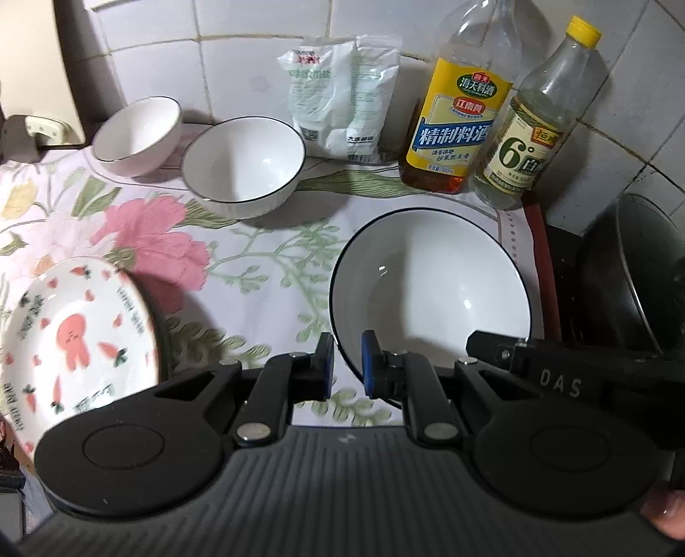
What's the distance to the spot at pixel (490, 72) from the camera position? (Unit: mm)
Answer:
It's roughly 217 mm from the lens.
How far apart are the spot at pixel (324, 142) and the spot at pixel (165, 423) in real space, point to point? (Unit: mm)
Answer:
Looks like 318 mm.
I'm wondering how far the spot at pixel (361, 87) is from the spot at pixel (209, 157). (Unit: mm)
Answer:
It's about 171 mm.
Which object lies further away from the lens, the spot at pixel (324, 142) or the spot at pixel (165, 423)?
Answer:
The spot at pixel (324, 142) is further.
Based on this photo, what's the distance between the spot at pixel (476, 102) and the spot at pixel (552, 167)? (Unit: mm)
Answer:
About 195 mm.
What's the camera's distance to the spot at pixel (209, 157)? (Unit: mm)
Answer:
The spot at pixel (209, 157) sits about 300 mm away.
I want to know how far the spot at pixel (476, 102) is from the camera. (Unit: mm)
Answer:
Estimated at 246 mm.
